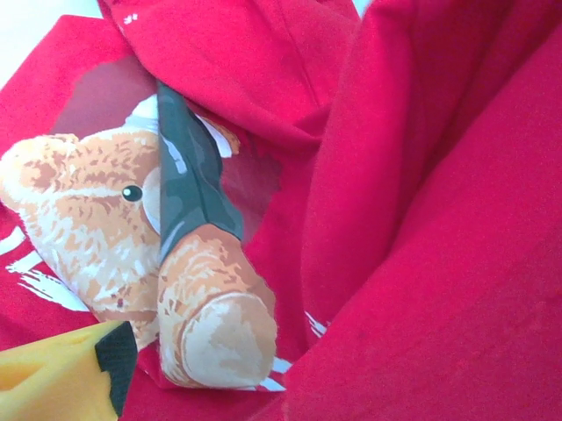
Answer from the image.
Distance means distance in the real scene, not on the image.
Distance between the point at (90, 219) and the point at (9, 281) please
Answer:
Close to 4.7 centimetres.
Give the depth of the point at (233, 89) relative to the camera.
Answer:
I'd say 19.7 centimetres.
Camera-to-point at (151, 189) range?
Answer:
18.8 centimetres.
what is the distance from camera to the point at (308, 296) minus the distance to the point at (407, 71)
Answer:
Approximately 3.3 centimetres.
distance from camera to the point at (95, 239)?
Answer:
17.0 centimetres.
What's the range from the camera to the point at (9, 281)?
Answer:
It's 16.6 centimetres away.
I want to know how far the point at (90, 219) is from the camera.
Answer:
Somewhere near 17.4 centimetres.
